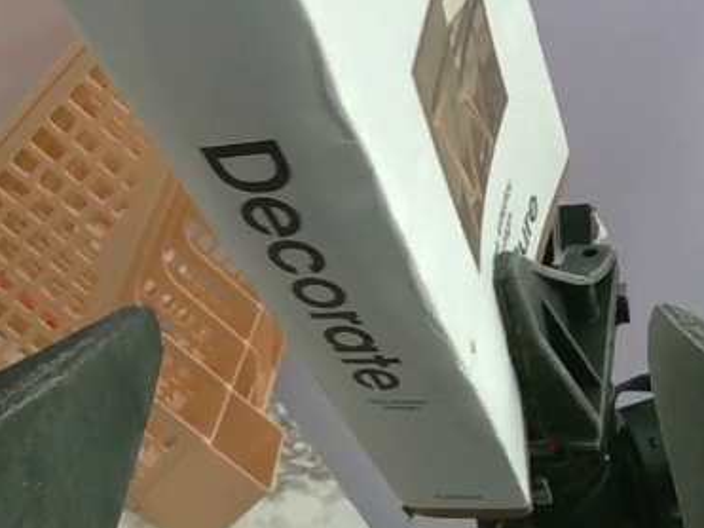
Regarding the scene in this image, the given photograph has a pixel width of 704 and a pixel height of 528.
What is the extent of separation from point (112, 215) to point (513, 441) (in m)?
0.413

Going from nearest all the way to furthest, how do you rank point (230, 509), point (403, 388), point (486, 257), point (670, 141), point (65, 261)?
point (403, 388) < point (486, 257) < point (65, 261) < point (230, 509) < point (670, 141)

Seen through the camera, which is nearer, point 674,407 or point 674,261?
point 674,407

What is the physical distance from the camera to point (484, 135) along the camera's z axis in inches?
9.56

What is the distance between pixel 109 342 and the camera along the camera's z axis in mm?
130

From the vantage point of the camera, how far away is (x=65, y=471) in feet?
0.381

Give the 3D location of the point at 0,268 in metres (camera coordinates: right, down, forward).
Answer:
(-0.244, 0.002, 0.606)

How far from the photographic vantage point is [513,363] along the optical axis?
0.862 feet

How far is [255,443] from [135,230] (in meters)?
0.236

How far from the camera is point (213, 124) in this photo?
0.136 m

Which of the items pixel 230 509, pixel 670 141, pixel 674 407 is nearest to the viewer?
pixel 674 407

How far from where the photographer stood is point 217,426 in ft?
2.218

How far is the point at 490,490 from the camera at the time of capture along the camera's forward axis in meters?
0.246

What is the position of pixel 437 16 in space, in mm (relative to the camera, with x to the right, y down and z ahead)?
(21, -60, 195)

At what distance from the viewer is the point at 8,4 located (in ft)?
2.486

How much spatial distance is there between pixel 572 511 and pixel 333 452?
0.589 meters

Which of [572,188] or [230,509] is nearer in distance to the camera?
[230,509]

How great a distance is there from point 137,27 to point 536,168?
0.200m

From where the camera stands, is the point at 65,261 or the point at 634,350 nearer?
the point at 65,261

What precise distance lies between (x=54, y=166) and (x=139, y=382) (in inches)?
18.40

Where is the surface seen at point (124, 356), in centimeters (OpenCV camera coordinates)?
(-3.6, 1.4, 13.7)

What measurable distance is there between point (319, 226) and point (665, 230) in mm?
710

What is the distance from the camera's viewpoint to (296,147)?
139mm
